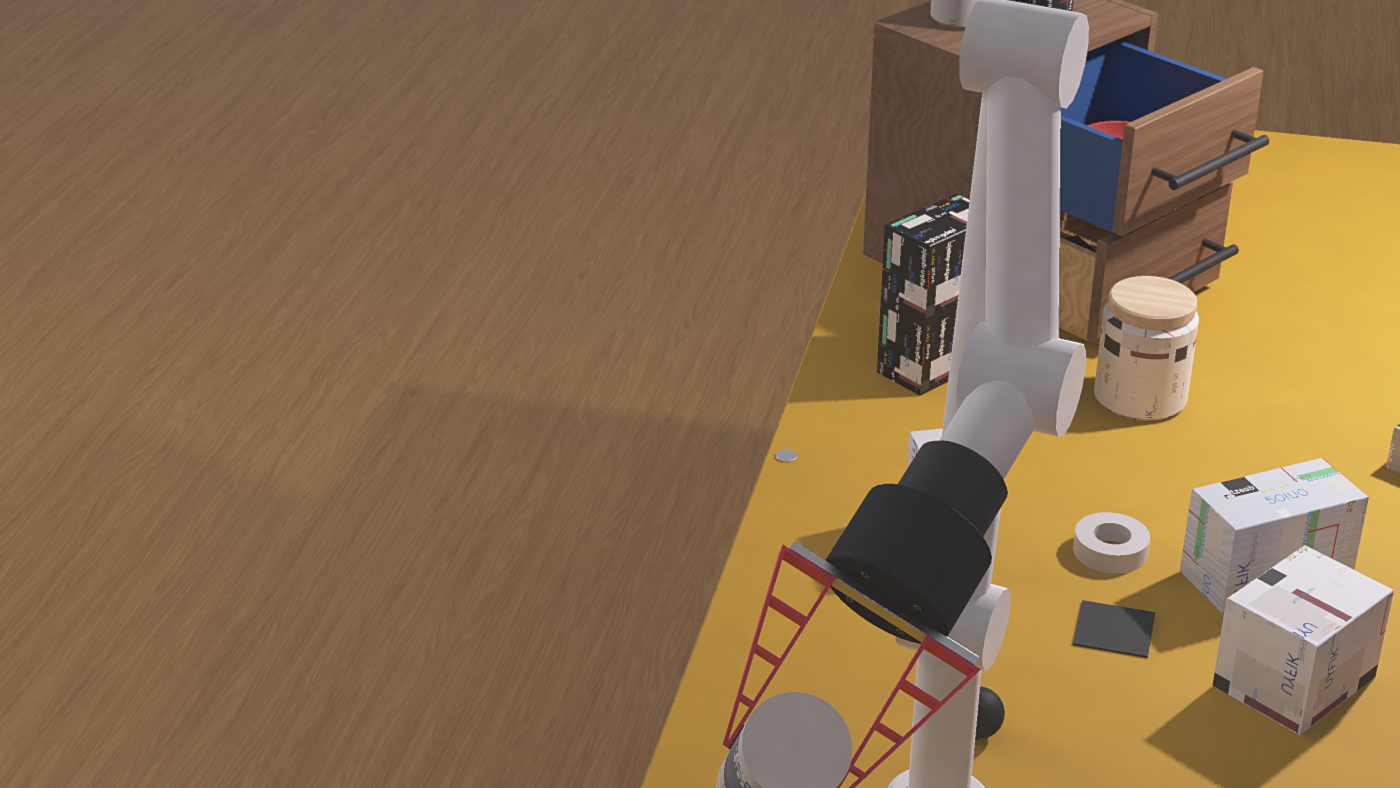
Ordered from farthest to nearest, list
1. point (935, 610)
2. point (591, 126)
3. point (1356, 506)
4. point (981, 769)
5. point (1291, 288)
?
point (591, 126) → point (1291, 288) → point (1356, 506) → point (981, 769) → point (935, 610)

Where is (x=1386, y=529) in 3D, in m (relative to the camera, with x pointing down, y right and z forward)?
(0.117, 0.595, 1.885)

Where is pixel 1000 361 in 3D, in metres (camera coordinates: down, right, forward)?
(-0.019, 0.175, 1.271)

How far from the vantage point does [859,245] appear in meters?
2.331

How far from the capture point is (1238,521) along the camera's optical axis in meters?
1.748

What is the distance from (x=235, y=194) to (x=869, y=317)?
244.5 centimetres

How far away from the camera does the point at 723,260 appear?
162.51 inches

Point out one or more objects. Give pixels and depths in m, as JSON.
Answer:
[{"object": "box", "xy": [1269, 525], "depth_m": 1.750}]

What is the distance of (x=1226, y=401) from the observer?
2.064 metres

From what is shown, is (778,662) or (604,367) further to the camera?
(604,367)

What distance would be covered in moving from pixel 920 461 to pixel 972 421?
0.132 feet

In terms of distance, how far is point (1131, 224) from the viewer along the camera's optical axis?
6.748 ft

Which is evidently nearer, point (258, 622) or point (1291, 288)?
point (1291, 288)

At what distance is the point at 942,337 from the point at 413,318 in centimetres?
202.3

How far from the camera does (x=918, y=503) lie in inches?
47.66

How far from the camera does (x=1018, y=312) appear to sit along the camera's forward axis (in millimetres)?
1272

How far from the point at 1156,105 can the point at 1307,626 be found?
748 millimetres

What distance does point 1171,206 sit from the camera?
209.4 cm
